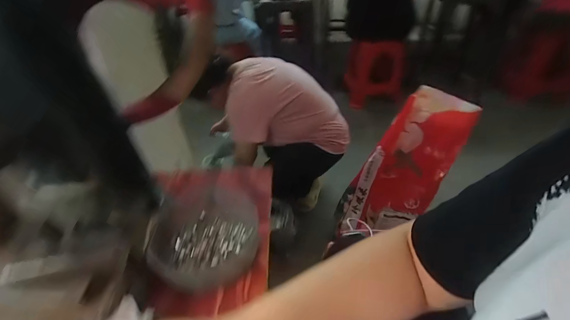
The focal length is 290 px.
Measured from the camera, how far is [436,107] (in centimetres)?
93.0

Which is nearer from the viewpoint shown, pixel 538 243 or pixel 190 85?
pixel 538 243

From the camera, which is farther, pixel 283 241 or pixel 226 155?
pixel 226 155

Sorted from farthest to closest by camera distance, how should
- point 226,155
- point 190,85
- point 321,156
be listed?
point 226,155, point 321,156, point 190,85

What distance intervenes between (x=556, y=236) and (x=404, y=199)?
96.8 cm

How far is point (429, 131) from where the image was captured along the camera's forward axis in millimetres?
970

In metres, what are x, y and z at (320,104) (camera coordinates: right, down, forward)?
(0.144, -0.225, 1.197)

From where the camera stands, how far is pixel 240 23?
2579mm

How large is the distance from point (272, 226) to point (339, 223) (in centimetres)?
29.0

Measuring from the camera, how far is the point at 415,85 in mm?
2484

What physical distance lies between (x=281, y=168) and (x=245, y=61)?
47.4 cm

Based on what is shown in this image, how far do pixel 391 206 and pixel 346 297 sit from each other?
2.977 ft

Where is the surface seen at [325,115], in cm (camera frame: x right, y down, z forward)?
(16.4, -18.5, 121.1)

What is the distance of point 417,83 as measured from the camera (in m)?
2.526

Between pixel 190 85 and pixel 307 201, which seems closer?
pixel 190 85

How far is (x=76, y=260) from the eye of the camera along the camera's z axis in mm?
265

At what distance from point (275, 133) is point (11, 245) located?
0.916m

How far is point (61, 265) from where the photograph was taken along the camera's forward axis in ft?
0.850

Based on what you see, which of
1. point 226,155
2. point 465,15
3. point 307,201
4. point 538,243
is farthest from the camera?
point 465,15

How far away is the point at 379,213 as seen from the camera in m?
1.154

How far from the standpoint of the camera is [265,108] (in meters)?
1.299

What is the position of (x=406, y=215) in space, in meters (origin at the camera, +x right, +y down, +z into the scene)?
(0.467, 0.215, 1.135)

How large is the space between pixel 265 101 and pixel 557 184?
3.644ft
